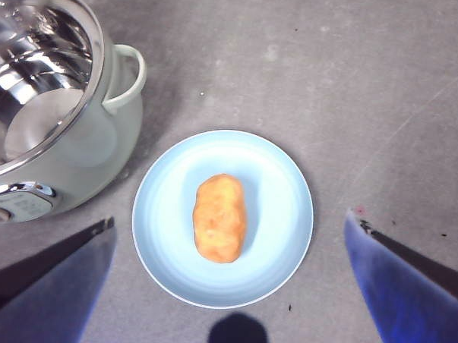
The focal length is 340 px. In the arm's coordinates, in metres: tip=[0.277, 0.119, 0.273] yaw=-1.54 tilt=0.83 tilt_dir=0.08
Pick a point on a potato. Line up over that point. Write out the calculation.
Potato: pixel (220, 217)
Where the gripper would land: (242, 290)
Offset right in the picture ≈ -0.021 m
Offset up in the picture ≈ 0.063 m
Picture right, in the arm's axes = (cos(yaw), sin(yaw)) = (cos(-1.54), sin(-1.54)) = (0.031, -1.000)
Picture up, in the arm's axes = (-sin(yaw), cos(yaw)) = (1.000, 0.031)
Move = offset right · picture right + offset up · picture up = -0.021 · (0.031, -1.000) + 0.063 · (1.000, 0.031) = (0.062, 0.023) m
New position = tip + move = (0.277, 0.119) + (0.062, 0.023) = (0.339, 0.142) m
Distance to move = √(0.062² + 0.023²) = 0.066 m
Already lined up (within 0.02 m)? 0.066 ≥ 0.02, so no
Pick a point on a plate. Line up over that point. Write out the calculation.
Plate: pixel (287, 207)
Where the gripper would land: (242, 290)
Offset right in the picture ≈ 0.053 m
Offset up in the picture ≈ 0.089 m
Picture right, in the arm's axes = (cos(yaw), sin(yaw)) = (cos(-1.54), sin(-1.54)) = (0.031, -1.000)
Picture up, in the arm's axes = (-sin(yaw), cos(yaw)) = (1.000, 0.031)
Move = offset right · picture right + offset up · picture up = 0.053 · (0.031, -1.000) + 0.089 · (1.000, 0.031) = (0.091, -0.050) m
New position = tip + move = (0.277, 0.119) + (0.091, -0.050) = (0.368, 0.069) m
Distance to move = √(0.091² + (-0.050)²) = 0.104 m
Already lined up (within 0.02 m)? 0.104 ≥ 0.02, so no
